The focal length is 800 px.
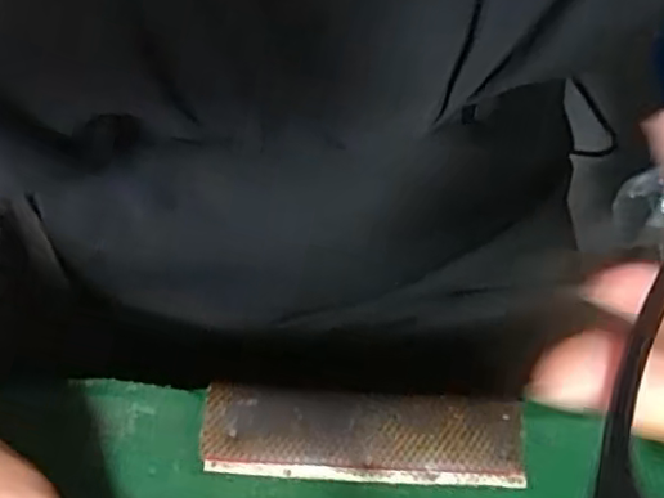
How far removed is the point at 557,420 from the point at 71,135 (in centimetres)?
20.6

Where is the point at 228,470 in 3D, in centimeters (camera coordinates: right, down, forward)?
(-3.8, 8.1, 29.3)

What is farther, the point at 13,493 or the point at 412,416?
the point at 412,416

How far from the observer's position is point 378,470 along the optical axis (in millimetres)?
293

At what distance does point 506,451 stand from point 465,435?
1.6 cm

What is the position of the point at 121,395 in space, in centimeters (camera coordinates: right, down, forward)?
(-8.1, 5.7, 30.6)

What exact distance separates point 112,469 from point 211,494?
0.038 meters

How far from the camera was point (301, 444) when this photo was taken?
296 millimetres

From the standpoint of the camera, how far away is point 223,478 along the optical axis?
0.959ft

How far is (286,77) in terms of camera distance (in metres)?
0.248

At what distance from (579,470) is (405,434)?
65mm

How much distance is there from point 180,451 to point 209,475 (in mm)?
14

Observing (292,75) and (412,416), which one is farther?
(412,416)

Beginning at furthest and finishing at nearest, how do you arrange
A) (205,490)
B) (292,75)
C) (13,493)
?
(205,490) → (292,75) → (13,493)

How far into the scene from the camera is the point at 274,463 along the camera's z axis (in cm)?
29.3

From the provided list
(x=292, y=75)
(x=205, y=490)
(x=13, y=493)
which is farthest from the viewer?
(x=205, y=490)

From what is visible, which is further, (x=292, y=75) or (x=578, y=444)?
(x=578, y=444)

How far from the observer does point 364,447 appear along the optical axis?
296 mm

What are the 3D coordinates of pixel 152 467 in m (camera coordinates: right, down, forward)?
(-0.066, 0.081, 0.294)

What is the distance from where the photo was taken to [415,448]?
29.6 cm

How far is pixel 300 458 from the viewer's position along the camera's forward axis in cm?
29.4

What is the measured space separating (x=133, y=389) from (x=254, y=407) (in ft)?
0.157

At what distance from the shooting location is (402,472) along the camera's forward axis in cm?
29.3
